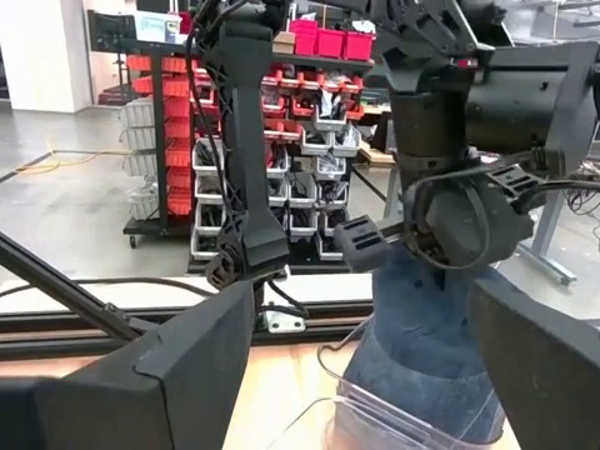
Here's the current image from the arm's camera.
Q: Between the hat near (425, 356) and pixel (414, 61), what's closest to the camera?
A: Should be pixel (414, 61).
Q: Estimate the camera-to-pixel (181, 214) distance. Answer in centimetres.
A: 268.1 cm or so.
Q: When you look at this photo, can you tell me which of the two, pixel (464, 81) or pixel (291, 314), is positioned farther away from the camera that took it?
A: Pixel (291, 314).
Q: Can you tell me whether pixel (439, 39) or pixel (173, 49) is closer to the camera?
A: Pixel (439, 39) is closer to the camera.
